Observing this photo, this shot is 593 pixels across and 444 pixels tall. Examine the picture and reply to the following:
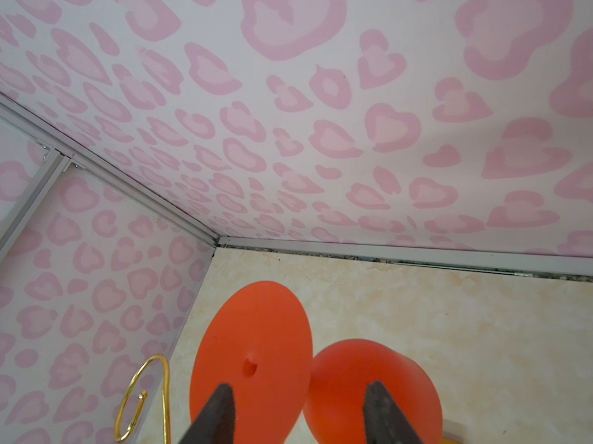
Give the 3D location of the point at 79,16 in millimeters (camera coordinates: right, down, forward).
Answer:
(-237, -210, 335)

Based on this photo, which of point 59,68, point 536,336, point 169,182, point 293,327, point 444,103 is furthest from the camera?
point 169,182

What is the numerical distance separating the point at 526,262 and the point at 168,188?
2.202 feet

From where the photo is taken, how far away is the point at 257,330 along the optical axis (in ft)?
0.484

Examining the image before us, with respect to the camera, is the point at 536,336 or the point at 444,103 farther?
the point at 536,336

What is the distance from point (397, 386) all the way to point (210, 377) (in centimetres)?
11.8

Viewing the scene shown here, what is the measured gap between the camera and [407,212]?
43.0 cm

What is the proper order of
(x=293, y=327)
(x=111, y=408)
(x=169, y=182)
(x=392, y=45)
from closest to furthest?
1. (x=293, y=327)
2. (x=392, y=45)
3. (x=169, y=182)
4. (x=111, y=408)

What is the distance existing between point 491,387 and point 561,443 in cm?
6.9

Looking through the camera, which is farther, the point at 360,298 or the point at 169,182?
the point at 169,182

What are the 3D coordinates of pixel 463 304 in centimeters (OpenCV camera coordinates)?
(22.4, 10.4, 41.0)

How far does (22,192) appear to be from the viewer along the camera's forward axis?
593 millimetres

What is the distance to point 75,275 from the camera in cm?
66.1

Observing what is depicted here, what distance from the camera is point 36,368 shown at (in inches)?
24.18

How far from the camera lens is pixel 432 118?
0.283 meters

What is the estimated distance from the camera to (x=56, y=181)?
2.079 ft

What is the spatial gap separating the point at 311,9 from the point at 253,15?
54 mm

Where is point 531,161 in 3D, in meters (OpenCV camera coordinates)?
(0.217, -0.052, 0.284)

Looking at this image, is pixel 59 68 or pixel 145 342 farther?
pixel 145 342

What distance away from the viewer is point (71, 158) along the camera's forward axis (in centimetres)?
62.8

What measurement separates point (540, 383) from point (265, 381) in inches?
14.00

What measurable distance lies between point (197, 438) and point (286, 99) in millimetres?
309

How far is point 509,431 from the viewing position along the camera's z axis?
1.074 feet
